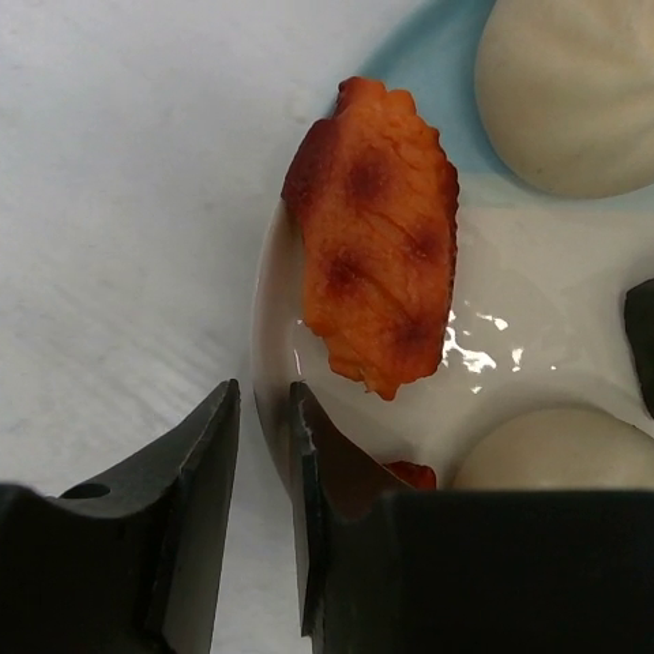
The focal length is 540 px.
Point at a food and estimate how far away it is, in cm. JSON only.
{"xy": [371, 190], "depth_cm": 12.1}
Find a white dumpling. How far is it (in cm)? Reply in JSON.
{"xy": [552, 448], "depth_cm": 13.0}
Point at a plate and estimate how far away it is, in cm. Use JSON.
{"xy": [549, 266], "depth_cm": 14.3}
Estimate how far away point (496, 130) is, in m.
0.123
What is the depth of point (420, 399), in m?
0.152
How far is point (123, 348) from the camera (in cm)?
15.6
